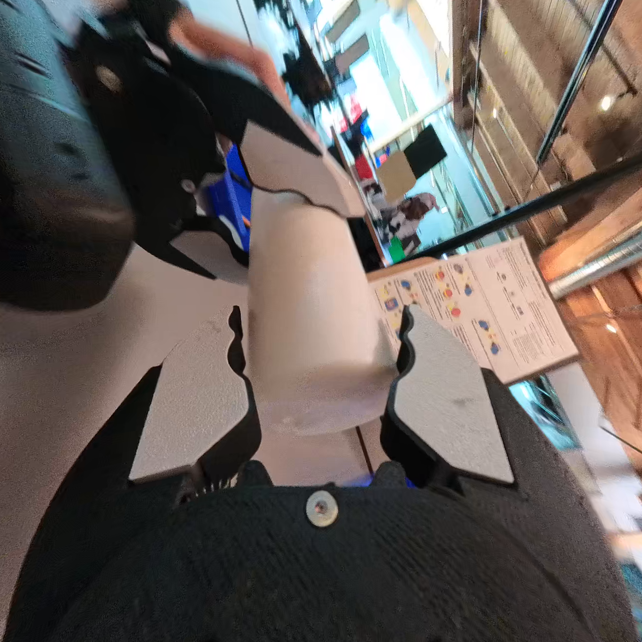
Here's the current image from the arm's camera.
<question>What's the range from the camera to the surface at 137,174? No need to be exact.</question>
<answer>approx. 12 cm</answer>
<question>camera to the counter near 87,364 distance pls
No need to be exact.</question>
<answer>approx. 22 cm</answer>
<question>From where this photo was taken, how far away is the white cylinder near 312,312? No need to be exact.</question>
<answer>approx. 11 cm</answer>
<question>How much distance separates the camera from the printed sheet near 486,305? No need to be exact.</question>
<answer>approx. 58 cm</answer>
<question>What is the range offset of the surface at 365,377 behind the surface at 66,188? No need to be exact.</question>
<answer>approx. 4 cm</answer>
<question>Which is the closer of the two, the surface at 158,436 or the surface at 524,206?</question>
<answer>the surface at 158,436</answer>
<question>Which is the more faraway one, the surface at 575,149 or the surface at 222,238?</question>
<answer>the surface at 575,149</answer>
